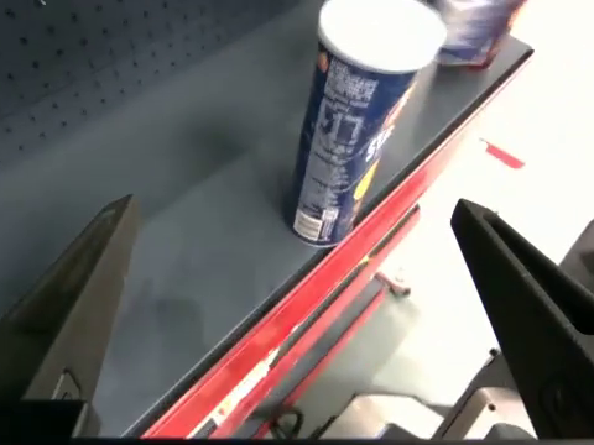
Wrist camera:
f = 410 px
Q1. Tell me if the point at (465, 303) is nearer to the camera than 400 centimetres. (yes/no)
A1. Yes.

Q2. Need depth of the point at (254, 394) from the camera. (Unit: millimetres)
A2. Around 713 millimetres.

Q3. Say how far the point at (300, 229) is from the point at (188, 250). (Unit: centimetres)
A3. Around 10.6 centimetres.

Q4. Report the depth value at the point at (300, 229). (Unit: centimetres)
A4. Around 38.1 centimetres.

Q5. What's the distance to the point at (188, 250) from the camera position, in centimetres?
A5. Around 37.1 centimetres.

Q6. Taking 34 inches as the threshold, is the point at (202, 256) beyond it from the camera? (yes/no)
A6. No.

